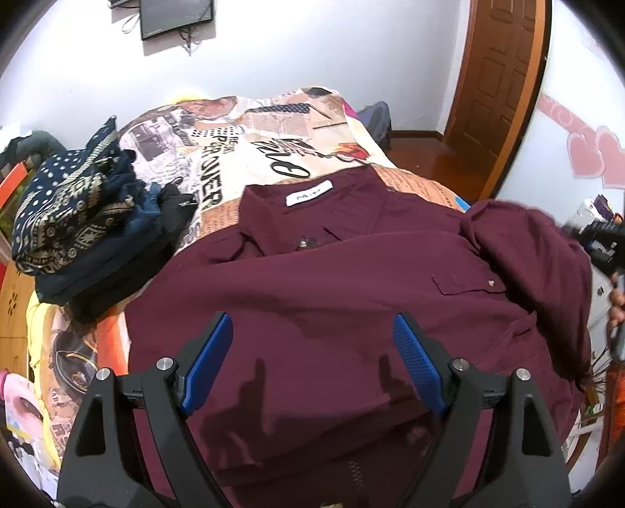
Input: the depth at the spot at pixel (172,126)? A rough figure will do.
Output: Approx. 49 centimetres.
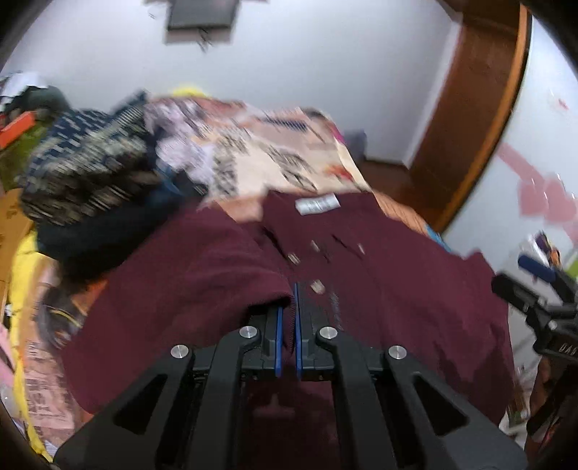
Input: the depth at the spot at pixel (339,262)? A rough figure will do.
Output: Approx. 26 centimetres.
